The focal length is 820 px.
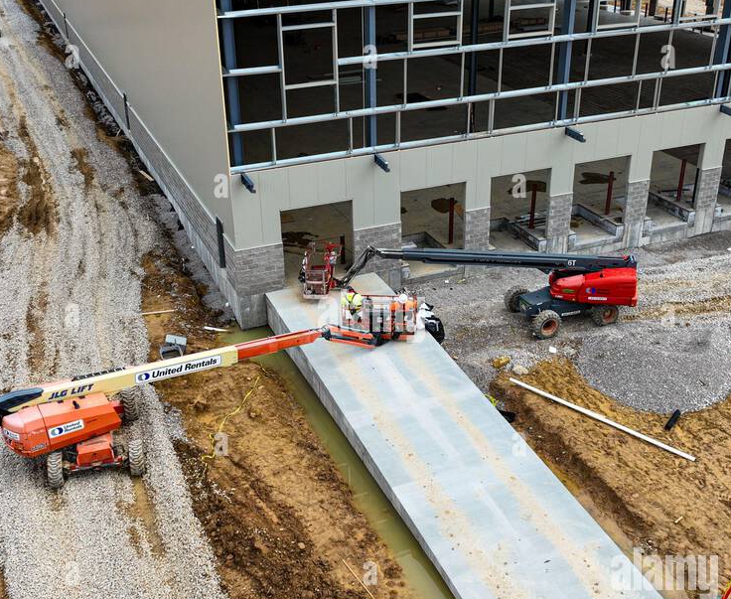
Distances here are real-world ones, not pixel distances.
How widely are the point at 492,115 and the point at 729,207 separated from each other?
925 cm

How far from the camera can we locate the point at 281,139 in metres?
24.8

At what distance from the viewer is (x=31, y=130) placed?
31036 mm

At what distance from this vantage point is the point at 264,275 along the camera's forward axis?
1904 cm

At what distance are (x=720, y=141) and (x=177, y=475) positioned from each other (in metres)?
17.3

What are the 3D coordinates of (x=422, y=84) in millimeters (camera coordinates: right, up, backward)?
(2038, 7592, -30023)

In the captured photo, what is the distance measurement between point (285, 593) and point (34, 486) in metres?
5.19

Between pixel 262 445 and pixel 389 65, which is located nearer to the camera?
pixel 262 445

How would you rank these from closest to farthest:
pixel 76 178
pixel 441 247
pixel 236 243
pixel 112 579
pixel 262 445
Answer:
pixel 112 579 → pixel 262 445 → pixel 236 243 → pixel 441 247 → pixel 76 178

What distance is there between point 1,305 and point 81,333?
8.99 ft

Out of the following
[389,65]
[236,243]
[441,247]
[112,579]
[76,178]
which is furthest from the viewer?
[389,65]

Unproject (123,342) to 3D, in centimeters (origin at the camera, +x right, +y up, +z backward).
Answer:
(-545, -98, -1858)

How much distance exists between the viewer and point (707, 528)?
13675mm

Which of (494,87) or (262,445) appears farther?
(494,87)

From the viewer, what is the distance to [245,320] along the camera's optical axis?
19.3 metres

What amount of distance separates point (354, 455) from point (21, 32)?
3762 cm

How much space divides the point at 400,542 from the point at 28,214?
16.8 m

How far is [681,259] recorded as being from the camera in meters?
22.4

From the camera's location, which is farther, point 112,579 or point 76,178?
point 76,178

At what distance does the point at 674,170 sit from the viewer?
87.9 ft

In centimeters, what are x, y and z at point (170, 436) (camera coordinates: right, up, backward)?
(-376, -265, -1573)

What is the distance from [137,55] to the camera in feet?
83.0

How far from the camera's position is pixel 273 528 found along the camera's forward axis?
44.8ft
